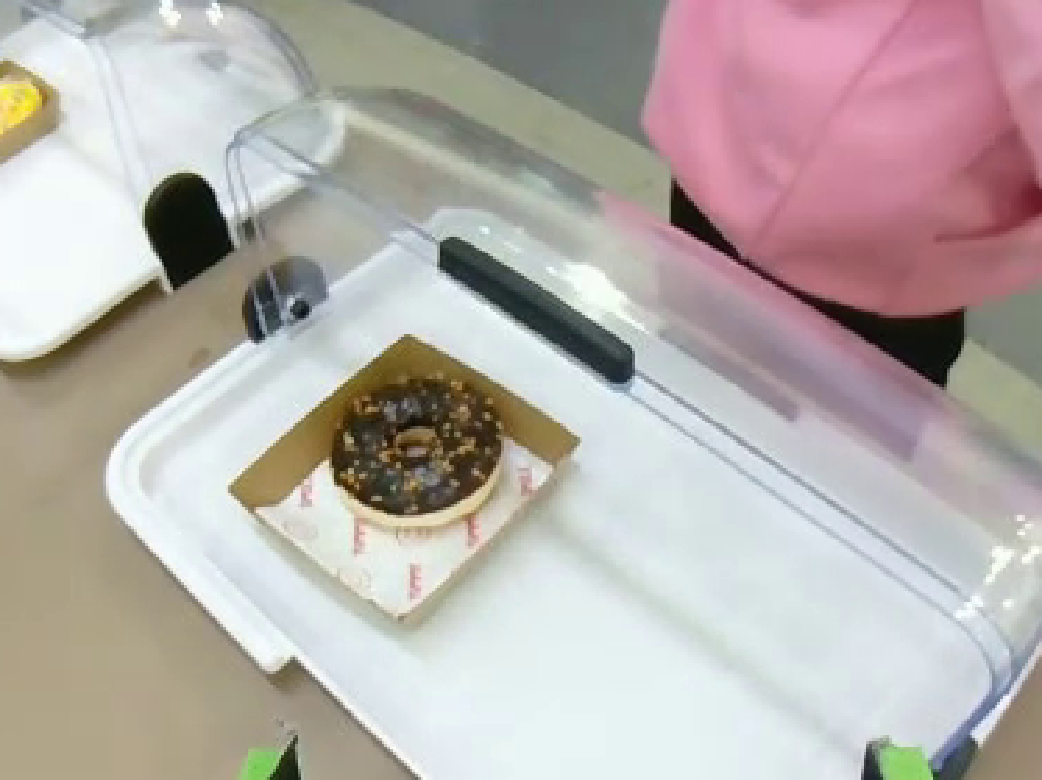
Report the point-to-point distance between the donut near x=422, y=441 and the brown cardboard box near x=285, y=480. Use inches.
Best guess: 3.1 in.

narrower than 8 in, the brown cardboard box near x=285, y=480? Return a boolean.
True

Not the length, the width: how wide is the donut near x=422, y=441, in inches?
3.6 in or so.

For this image, determine the depth of the tray near x=611, y=734. Use inches.
I'd say 18.5 in.

